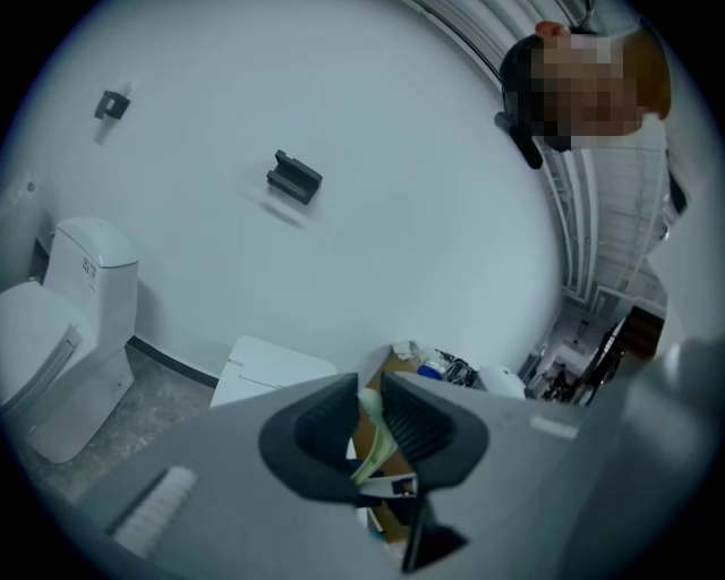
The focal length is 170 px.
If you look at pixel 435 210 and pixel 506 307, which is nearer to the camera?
pixel 435 210

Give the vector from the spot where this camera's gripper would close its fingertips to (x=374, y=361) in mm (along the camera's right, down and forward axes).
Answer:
(36, 358, 821)

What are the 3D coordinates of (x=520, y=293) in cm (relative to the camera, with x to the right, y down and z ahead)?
(143.3, 3.4, 126.9)

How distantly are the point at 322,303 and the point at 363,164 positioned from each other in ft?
1.970

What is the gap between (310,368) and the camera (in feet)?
2.000

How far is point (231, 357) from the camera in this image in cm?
43.2

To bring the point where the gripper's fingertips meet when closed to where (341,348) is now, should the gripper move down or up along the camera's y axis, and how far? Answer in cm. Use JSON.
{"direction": "down", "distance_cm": 24.2}

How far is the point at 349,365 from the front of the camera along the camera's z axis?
0.886m

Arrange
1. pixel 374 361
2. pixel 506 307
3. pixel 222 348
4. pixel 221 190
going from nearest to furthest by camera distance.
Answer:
pixel 221 190 < pixel 222 348 < pixel 374 361 < pixel 506 307

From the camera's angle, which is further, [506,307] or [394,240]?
[506,307]

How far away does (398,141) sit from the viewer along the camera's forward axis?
1.929 feet

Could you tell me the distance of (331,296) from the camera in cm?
72.7

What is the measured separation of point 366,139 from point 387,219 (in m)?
0.346

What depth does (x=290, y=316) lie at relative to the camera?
2.294 ft

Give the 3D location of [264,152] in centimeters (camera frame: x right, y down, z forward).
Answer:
(-37.4, -50.6, 46.5)

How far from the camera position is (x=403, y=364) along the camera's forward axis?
0.826 metres

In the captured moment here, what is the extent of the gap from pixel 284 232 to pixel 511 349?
2.437m

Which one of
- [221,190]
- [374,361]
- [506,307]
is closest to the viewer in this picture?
[221,190]

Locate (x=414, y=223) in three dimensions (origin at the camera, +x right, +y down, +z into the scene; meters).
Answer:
(0.216, -0.305, 0.732)

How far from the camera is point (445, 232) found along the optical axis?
2.612 feet

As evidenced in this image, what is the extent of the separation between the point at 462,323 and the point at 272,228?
1.211 meters

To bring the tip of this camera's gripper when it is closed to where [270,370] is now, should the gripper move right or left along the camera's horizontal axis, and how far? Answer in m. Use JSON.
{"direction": "left", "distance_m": 0.326}

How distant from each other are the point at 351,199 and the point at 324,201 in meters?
0.107

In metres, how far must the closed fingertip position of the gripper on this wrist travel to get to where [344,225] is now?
0.630

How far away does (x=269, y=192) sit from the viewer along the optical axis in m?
0.523

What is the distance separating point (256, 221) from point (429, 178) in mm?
765
